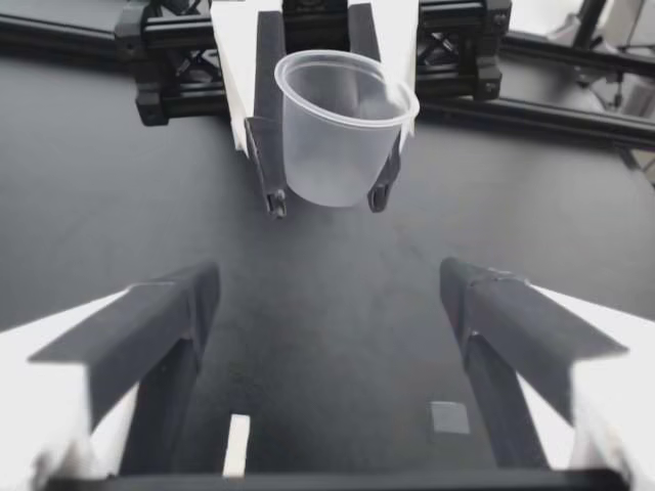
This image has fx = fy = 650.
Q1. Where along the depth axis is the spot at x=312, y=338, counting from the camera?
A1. About 35.8 cm

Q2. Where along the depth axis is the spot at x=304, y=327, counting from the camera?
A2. About 36.3 cm

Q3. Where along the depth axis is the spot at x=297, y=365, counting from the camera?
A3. About 34.3 cm

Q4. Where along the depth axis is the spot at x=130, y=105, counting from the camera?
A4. About 49.9 cm

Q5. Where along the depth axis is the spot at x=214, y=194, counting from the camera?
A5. About 43.7 cm

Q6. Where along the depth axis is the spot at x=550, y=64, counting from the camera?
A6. About 70.4 cm

